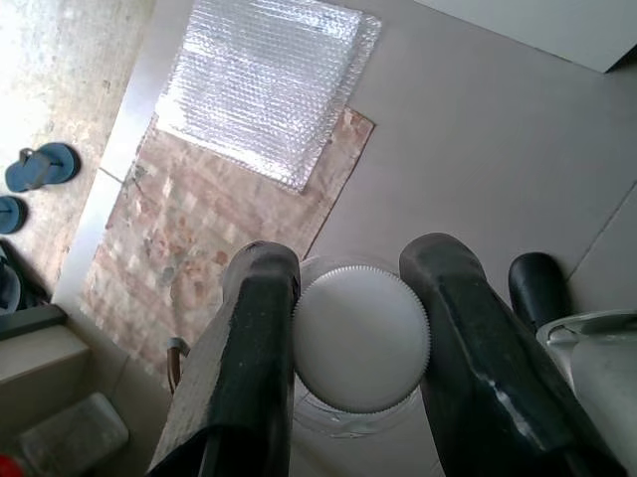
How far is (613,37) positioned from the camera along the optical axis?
0.46 meters

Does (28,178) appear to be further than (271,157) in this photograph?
Yes

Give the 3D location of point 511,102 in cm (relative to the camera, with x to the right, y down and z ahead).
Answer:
(27.1, -19.2, 58.0)

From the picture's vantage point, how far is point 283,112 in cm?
68.7

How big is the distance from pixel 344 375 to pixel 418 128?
23.56 inches

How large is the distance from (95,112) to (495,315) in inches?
40.79

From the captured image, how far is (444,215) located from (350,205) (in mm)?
149

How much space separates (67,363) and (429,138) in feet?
2.76

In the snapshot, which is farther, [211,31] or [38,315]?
[38,315]

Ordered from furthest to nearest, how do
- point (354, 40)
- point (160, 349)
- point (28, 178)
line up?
point (28, 178) > point (160, 349) > point (354, 40)

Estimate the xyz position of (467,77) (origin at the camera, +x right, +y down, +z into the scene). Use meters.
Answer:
(0.214, -0.236, 0.597)

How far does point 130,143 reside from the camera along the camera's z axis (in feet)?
2.69

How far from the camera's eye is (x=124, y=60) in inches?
34.00

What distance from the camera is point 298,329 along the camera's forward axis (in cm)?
7.7

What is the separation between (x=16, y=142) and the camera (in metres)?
0.98

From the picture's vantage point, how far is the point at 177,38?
0.75 meters

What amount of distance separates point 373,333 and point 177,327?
31.80 inches

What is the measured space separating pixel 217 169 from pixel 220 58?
19.7 centimetres

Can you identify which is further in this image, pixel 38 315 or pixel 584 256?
pixel 38 315

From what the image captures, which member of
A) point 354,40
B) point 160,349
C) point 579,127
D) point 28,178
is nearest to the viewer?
point 579,127

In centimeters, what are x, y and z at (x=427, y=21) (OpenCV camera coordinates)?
(15.8, -32.5, 60.8)

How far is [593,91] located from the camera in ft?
1.79

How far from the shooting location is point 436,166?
0.62m
